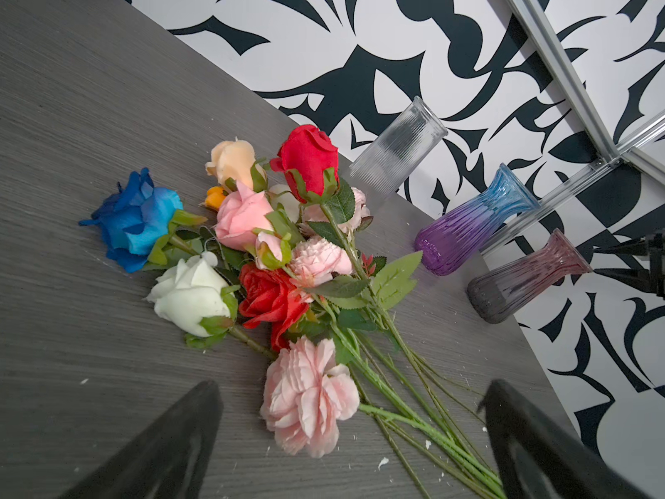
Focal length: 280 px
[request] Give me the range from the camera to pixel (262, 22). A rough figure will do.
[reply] Approx. 49 cm
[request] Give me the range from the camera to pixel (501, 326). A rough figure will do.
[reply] Approx. 65 cm
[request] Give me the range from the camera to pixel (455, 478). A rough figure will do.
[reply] Approx. 31 cm
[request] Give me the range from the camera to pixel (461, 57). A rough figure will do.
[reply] Approx. 54 cm
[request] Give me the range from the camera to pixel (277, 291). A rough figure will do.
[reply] Approx. 24 cm
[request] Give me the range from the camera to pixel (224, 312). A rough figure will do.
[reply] Approx. 22 cm
